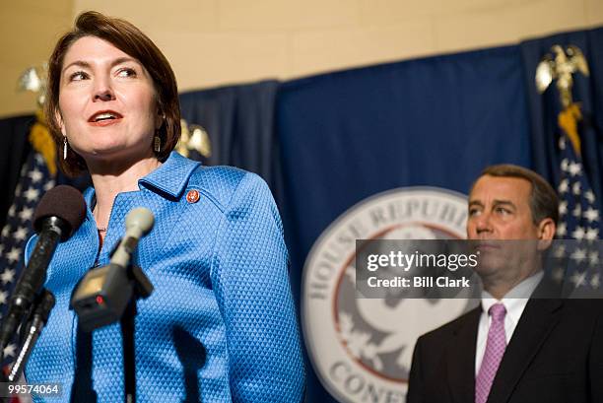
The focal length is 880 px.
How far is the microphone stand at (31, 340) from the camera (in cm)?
122.6
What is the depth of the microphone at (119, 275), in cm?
112.1
